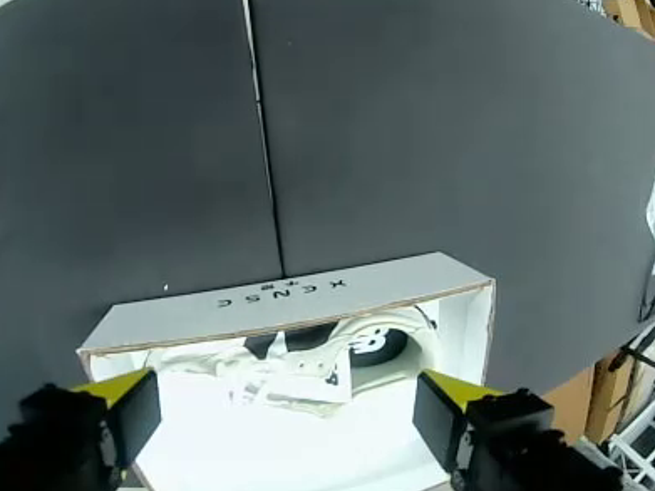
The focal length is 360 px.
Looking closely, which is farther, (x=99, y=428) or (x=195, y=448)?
(x=195, y=448)

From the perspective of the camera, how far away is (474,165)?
0.385 m

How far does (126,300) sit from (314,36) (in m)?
0.340

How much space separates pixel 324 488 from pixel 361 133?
43.8cm

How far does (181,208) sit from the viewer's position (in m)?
0.324

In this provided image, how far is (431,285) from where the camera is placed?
1.022 feet

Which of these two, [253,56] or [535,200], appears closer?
[253,56]

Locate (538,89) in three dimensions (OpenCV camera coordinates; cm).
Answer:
(29.5, -21.0, 38.6)

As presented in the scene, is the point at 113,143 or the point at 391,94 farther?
the point at 391,94

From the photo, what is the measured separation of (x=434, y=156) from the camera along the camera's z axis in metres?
0.371

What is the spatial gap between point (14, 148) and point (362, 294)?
400 millimetres

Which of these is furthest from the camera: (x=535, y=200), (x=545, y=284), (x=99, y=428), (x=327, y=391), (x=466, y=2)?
(x=545, y=284)

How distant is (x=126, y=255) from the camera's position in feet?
1.050

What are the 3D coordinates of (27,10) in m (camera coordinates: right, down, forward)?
(-0.328, -0.277, 0.221)

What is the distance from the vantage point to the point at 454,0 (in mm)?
335

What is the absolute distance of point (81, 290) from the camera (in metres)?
0.315

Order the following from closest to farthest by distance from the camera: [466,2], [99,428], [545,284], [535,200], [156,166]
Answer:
1. [99,428]
2. [156,166]
3. [466,2]
4. [535,200]
5. [545,284]

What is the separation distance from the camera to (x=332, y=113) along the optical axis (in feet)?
1.102

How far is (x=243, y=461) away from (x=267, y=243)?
30.3 centimetres

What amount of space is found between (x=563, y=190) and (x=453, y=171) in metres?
0.211

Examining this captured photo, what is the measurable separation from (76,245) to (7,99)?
0.196 meters

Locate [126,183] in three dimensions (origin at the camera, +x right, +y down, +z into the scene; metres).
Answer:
(-0.196, -0.063, 0.305)

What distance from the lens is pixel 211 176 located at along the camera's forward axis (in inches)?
12.75
